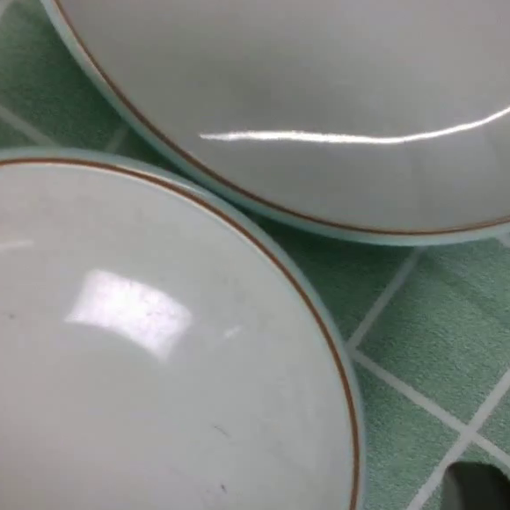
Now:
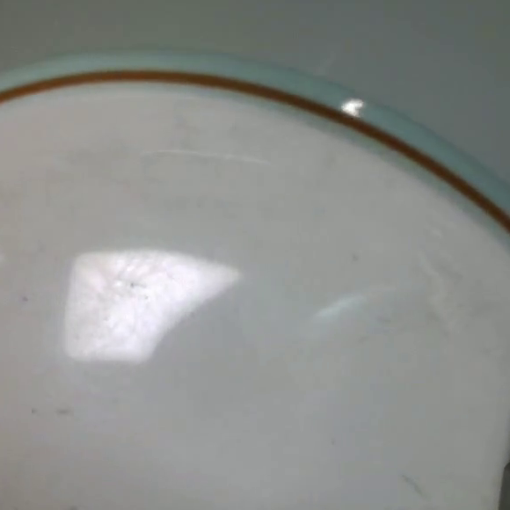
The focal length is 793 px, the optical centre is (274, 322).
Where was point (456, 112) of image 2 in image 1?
out of view
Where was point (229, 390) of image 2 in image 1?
out of view
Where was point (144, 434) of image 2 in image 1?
out of view
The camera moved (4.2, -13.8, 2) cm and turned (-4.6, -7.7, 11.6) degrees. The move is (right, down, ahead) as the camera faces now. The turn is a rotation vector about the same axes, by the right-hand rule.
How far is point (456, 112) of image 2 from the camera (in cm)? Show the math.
Match in image 1: out of view, so can't triangulate
Depth ≈ 14.2 cm
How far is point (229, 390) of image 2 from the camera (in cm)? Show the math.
Match in image 1: out of view, so can't triangulate
Depth ≈ 12.7 cm
